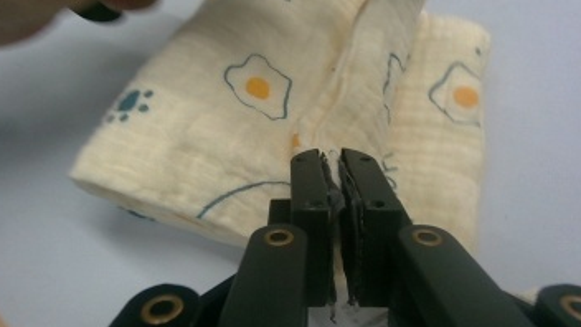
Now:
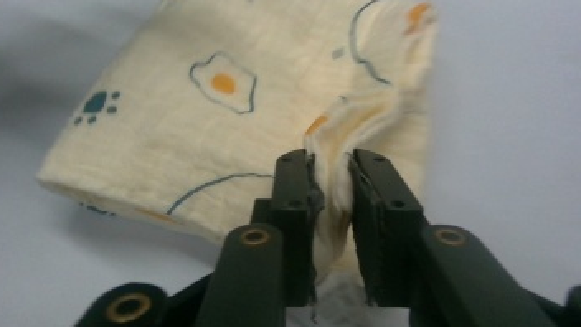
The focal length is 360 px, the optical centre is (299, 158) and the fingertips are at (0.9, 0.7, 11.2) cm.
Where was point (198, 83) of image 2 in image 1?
[233, 86]
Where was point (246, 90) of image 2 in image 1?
[280, 95]
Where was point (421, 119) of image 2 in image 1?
[476, 132]
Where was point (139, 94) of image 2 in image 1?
[173, 95]
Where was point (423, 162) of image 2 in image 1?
[478, 178]
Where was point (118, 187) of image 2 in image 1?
[149, 189]
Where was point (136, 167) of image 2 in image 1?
[167, 169]
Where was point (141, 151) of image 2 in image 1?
[172, 152]
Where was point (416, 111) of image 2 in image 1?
[470, 123]
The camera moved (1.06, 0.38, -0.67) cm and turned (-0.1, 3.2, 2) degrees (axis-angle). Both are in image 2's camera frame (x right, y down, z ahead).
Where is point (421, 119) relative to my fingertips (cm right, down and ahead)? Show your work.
In image 1: (476, 132)
Lens distortion: small
Without the rotation = (476, 132) rotated by (0.1, -3.2, -2) degrees = (451, 126)
Disparity in x = 451 - 421 = 30 px
Pixels from centre = 451 - 299 = 152 px
Depth = (focal length * move right - pixels from centre * move ahead) / disparity = (360 * 1.06 - 152 * (-0.67)) / 30 = (381.6 - (-101.84)) / 30 = 483.44 / 30 = 16.1 cm
Right of the camera = (x - centre x) * depth / focal length = (421 - 299) * 16.1 / 360 = 5.5 cm
Down from the camera = (y - centre y) * depth / focal length = (119 - 158) * 16.1 / 360 = -1.7 cm
Offset = (right, down, depth) - fingertips = (5.5, -1.7, 16.1) - (0.9, 0.7, 11.2) = (4.6, -2.4, 4.9) cm
Between the fingers? no
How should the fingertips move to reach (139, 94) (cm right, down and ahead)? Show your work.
In image 1: (173, 95)
Lens distortion: small
Without the rotation = (173, 95) rotated by (0.1, -3.2, -2) degrees = (148, 98)
Disparity in x = 148 - 139 = 9 px, too small to triangulate
Estimated depth: about 15.3 cm
Right of the camera = (x - centre x) * depth / focal length = (139 - 299) * 15.3 / 360 = -6.8 cm
Down from the camera = (y - centre y) * depth / focal length = (94 - 158) * 15.3 / 360 = -2.7 cm
Offset = (right, down, depth) - fingertips = (-6.8, -2.7, 15.3) - (0.9, 0.7, 11.2) = (-7.7, -3.4, 4.1) cm
Between the fingers? no
